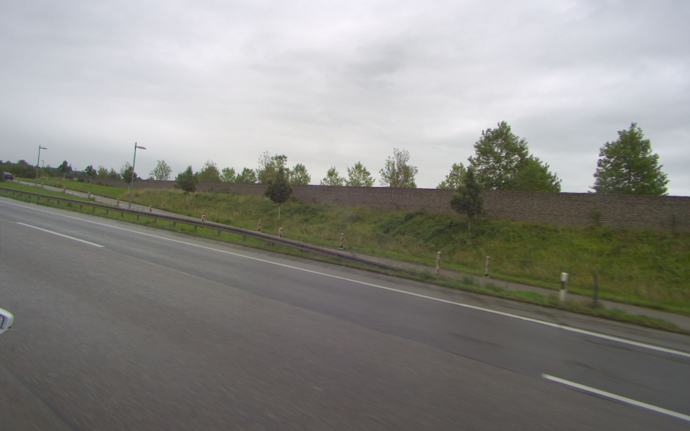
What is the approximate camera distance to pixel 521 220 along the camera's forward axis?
25.3m

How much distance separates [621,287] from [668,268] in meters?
2.99

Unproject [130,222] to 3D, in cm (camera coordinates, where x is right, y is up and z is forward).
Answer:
(-1348, 19, 2215)

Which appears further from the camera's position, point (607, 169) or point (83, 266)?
point (607, 169)

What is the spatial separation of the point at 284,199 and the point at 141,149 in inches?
547

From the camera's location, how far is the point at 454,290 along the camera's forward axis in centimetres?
1151

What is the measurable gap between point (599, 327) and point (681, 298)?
1225cm

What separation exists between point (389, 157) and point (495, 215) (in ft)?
41.2

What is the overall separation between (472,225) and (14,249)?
75.9 ft

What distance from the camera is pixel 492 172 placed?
34714mm

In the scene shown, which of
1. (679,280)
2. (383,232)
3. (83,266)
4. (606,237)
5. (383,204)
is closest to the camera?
(83,266)

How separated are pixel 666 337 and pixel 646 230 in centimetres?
1606

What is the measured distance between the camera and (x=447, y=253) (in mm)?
24134

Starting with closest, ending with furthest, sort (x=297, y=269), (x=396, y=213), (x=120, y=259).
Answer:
(x=120, y=259) < (x=297, y=269) < (x=396, y=213)

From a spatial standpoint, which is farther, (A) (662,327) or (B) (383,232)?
(B) (383,232)

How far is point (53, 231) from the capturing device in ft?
39.3

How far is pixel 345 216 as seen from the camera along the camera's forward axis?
3408 centimetres

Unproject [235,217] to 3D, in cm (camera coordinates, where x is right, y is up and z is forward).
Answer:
(-1300, 88, 4139)

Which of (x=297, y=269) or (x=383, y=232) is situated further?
(x=383, y=232)

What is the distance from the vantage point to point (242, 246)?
644 inches

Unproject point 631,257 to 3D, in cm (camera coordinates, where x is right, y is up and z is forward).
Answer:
(1578, -173, 1961)

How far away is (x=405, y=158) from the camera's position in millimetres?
35465

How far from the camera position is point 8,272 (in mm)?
6007
